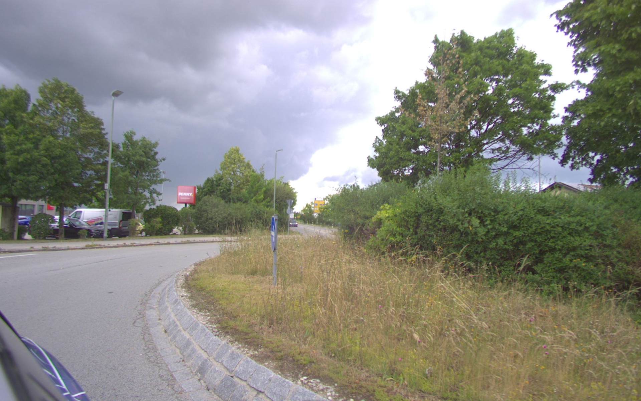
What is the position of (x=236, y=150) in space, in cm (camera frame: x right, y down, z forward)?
(-875, -529, 3693)

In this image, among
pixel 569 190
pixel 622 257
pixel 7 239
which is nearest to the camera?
pixel 622 257

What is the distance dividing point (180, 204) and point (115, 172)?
9479 millimetres

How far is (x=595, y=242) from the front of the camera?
4.19 metres

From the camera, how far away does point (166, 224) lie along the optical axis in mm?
24590

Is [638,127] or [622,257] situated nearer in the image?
[622,257]

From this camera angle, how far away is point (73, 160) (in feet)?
57.6

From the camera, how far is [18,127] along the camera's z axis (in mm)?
17311

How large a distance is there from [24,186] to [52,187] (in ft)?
9.73

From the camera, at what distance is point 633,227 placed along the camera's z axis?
4.49m

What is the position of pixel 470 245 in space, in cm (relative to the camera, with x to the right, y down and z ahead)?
(238, 69, 511)

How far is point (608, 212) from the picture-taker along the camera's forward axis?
432 centimetres

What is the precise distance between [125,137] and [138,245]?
9306 millimetres

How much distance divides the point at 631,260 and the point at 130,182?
2446 centimetres

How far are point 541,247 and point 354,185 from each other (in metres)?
5.39

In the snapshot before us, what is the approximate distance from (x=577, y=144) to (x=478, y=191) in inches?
362

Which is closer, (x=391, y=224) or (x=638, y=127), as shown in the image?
(x=391, y=224)

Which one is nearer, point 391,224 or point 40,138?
point 391,224

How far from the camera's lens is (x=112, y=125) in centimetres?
1910

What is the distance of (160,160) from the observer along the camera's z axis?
24.7m

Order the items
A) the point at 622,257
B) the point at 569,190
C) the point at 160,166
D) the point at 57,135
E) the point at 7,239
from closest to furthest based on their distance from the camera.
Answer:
1. the point at 622,257
2. the point at 569,190
3. the point at 7,239
4. the point at 57,135
5. the point at 160,166

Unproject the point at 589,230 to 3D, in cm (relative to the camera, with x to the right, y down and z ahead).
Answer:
(354, 38, 431)

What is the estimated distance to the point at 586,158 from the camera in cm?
1397
